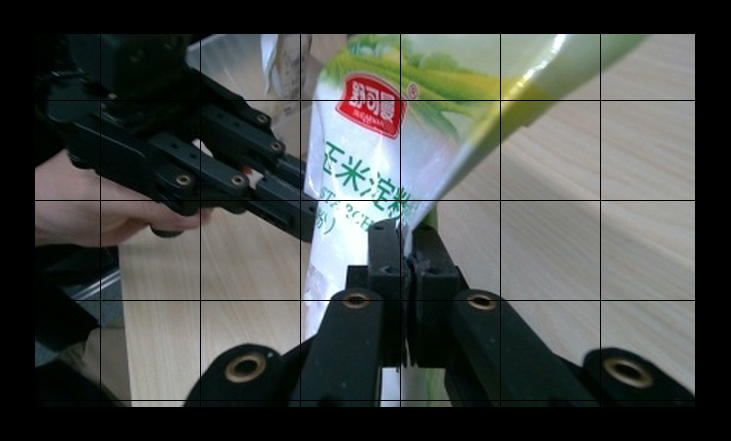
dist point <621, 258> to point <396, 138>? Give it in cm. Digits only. 19.7
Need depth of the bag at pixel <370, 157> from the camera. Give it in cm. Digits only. 11.1
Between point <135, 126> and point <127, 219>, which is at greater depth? point <127, 219>
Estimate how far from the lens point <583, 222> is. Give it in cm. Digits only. 23.4
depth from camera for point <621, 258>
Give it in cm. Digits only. 21.3
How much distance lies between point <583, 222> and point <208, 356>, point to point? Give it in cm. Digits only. 28.1
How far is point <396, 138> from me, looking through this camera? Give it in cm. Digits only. 10.0
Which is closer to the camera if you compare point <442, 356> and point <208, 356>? point <442, 356>
